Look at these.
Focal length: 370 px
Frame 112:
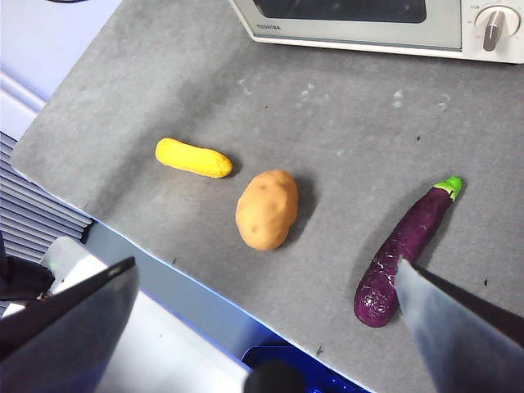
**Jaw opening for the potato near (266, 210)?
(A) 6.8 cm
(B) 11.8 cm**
A

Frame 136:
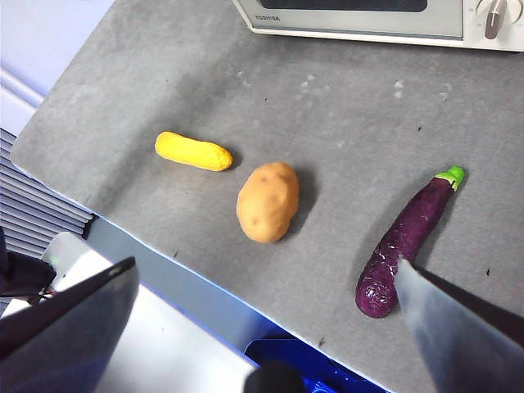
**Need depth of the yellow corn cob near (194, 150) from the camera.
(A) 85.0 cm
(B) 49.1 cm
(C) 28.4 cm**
B

